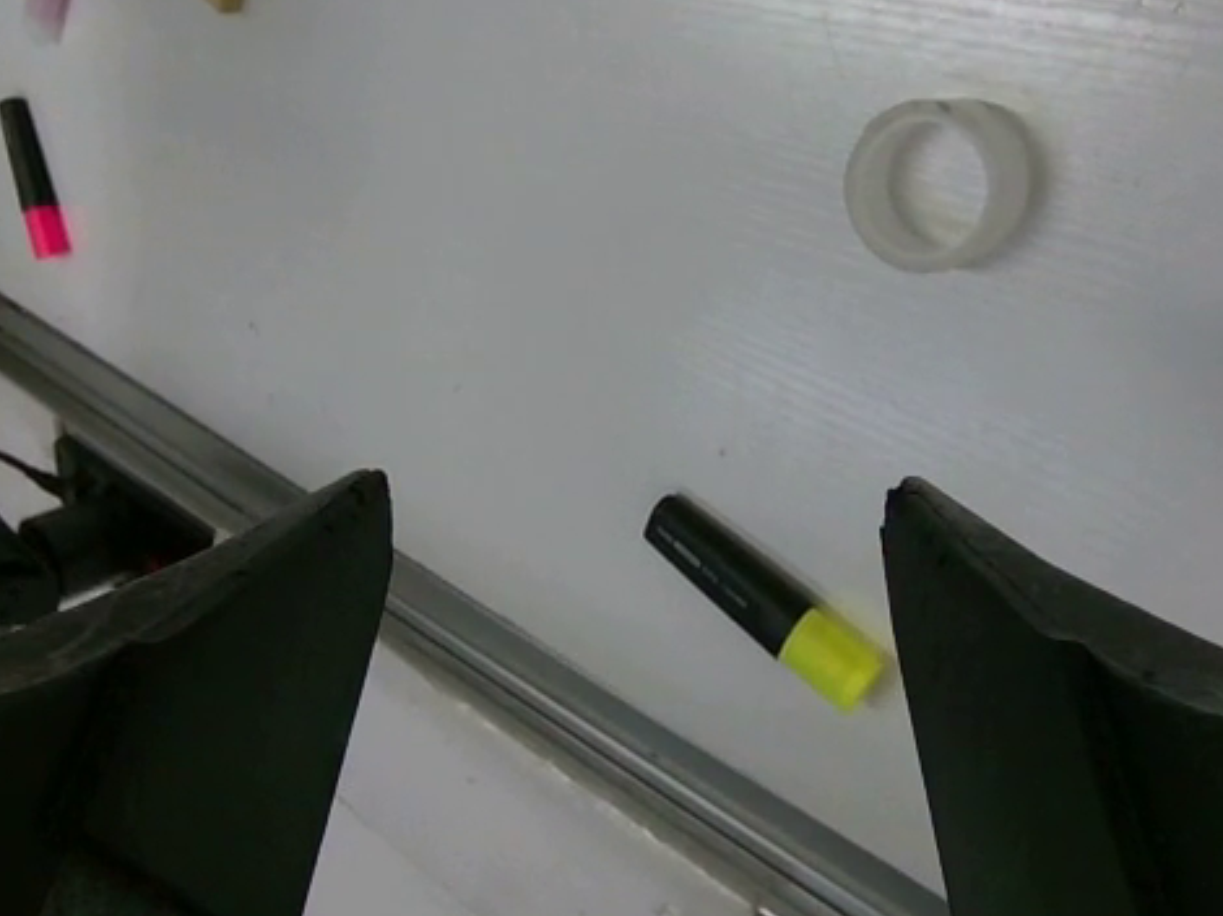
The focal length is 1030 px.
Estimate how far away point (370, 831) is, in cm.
62.5
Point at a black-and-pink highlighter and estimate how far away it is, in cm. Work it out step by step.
Location: (29, 178)
Edge pixels: (11, 100), (54, 256)
Size in the image = sqrt((54 - 11)^2 + (256 - 100)^2) = 162 px
Real size ≈ 10.4 cm
Depth = focal length * real size / size in the image = 1030 * 10.4 / 162 = 66.1 cm
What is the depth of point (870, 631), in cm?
37.1
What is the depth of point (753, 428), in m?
0.380
